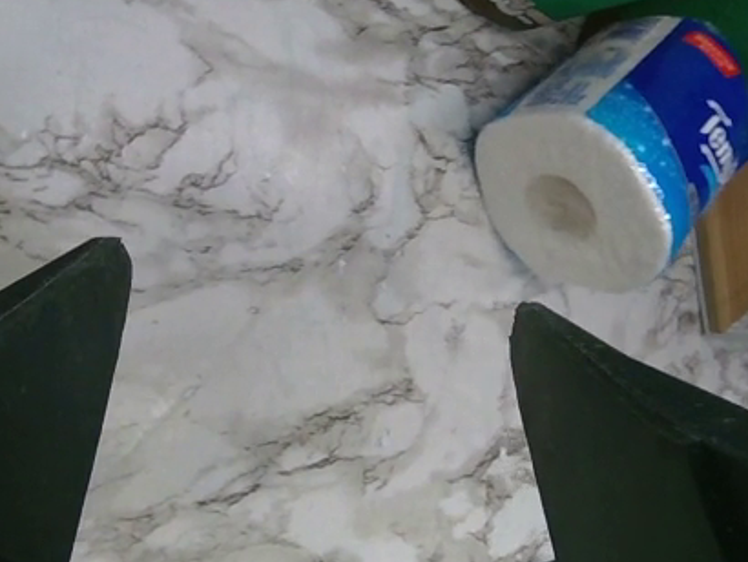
object width the specked roll @ (601, 166):
0.101 metres.
the specked roll @ (601, 166) major axis length:
0.146 metres.
camera range to the marble @ (150, 15):
0.283 metres.
